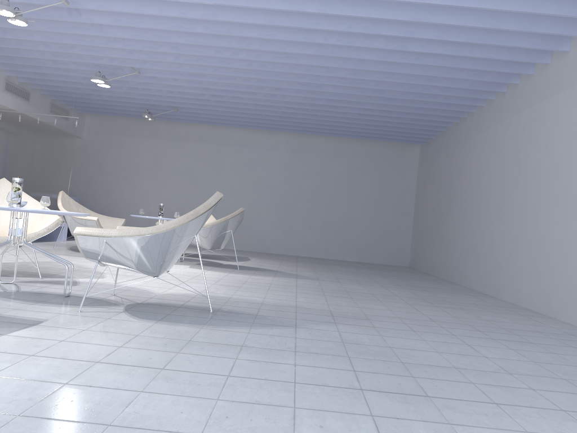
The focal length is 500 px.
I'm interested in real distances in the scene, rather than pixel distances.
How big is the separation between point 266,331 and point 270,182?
7.77 meters

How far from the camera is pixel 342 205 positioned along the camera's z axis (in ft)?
33.9

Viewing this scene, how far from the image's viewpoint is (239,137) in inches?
410

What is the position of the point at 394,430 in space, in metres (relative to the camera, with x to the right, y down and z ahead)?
(0.32, 0.64, 1.51)

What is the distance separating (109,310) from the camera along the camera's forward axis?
9.40 ft

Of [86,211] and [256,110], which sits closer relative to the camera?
[86,211]

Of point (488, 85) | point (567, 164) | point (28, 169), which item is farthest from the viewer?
point (28, 169)

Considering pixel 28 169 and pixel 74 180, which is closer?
pixel 28 169

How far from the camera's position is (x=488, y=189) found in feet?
20.8

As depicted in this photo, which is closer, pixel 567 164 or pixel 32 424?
pixel 32 424

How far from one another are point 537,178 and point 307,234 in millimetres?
5758

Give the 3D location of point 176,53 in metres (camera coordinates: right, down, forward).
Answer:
(-1.37, -1.99, 6.12)

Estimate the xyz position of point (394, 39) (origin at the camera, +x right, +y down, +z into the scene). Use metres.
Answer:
(1.07, -1.78, 5.02)

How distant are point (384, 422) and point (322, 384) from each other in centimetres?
36

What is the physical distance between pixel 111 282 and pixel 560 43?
4530 millimetres

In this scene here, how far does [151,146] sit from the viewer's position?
10.4 metres

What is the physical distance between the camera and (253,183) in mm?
10382

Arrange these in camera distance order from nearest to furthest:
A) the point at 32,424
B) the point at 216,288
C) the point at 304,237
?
the point at 32,424
the point at 216,288
the point at 304,237

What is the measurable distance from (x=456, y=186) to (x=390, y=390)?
627cm

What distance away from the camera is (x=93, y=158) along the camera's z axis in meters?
10.5

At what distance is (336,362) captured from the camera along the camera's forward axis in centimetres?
222

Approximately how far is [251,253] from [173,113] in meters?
3.00

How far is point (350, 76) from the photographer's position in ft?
19.9
